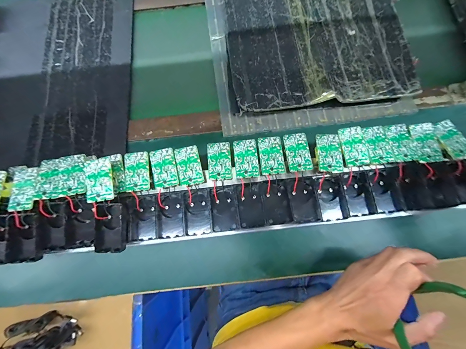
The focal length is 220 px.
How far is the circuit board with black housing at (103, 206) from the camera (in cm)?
33.4
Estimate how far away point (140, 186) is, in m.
0.338
